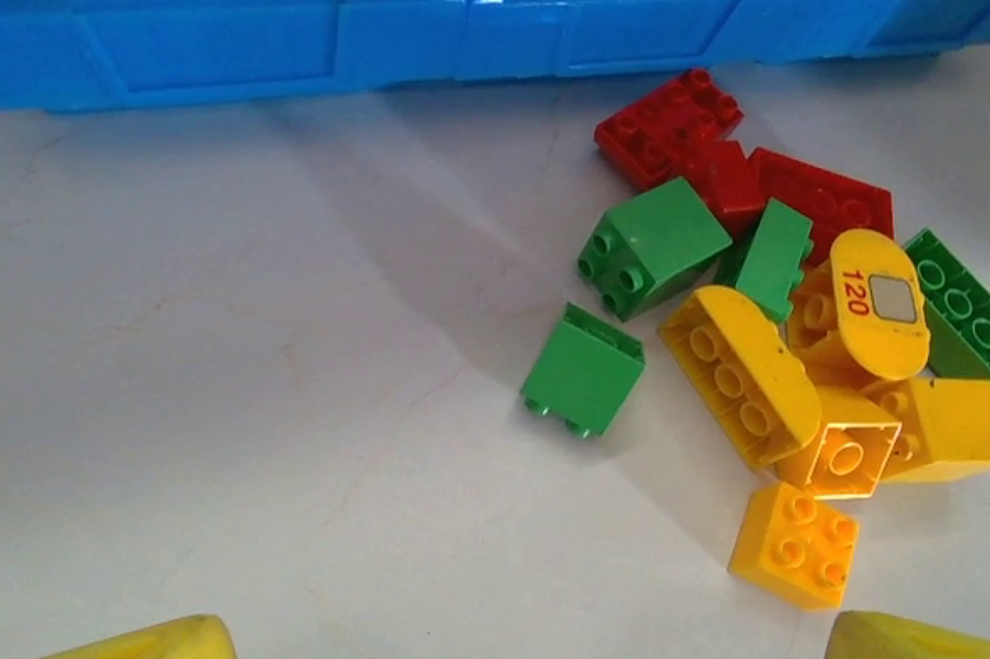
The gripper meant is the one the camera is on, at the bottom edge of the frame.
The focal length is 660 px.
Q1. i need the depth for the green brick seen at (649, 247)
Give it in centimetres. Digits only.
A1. 22.8

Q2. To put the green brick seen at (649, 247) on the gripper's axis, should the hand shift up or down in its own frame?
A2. up

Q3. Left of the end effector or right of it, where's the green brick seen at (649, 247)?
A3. right

